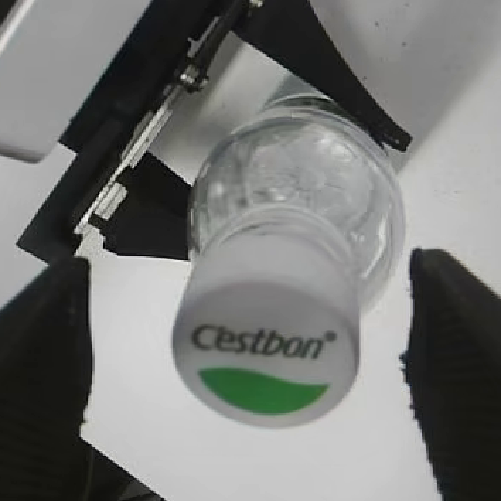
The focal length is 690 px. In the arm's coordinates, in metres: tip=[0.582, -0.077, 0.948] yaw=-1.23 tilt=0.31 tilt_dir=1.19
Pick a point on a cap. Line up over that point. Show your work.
Cap: pixel (263, 346)
Going straight down, the gripper lands at: (250, 309)
Offset right in the image ≈ 0.003 m
Offset up in the image ≈ -0.002 m
Image right, in the arm's axes = (cos(yaw), sin(yaw)) = (cos(-1.23), sin(-1.23)) = (0.334, -0.942)
Image up, in the arm's axes = (-sin(yaw), cos(yaw)) = (0.942, 0.334)
Move = offset right · image right + offset up · image up = 0.003 · (0.334, -0.942) + (-0.002) · (0.942, 0.334) = (-0.001, -0.003) m
Target = tip + move = (0.582, -0.077) + (-0.001, -0.003) = (0.581, -0.080) m
Length of the move = √((-0.001)² + (-0.003)²) = 0.003 m
Lined up before moving (within 0.02 m)? 0.003 < 0.02, so yes
